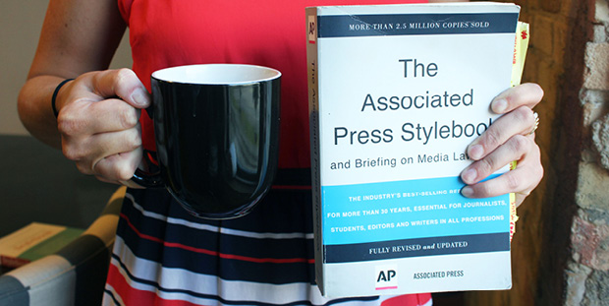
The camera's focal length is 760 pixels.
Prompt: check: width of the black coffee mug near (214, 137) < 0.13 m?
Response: yes

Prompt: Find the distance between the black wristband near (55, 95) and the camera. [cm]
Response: 66.3 cm

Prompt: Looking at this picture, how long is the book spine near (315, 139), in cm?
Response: 20.6 cm

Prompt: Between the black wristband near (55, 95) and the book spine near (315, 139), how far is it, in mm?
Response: 252 mm

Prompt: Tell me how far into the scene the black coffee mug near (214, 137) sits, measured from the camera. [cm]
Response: 53.1 cm

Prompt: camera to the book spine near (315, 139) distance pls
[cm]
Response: 55.9 cm

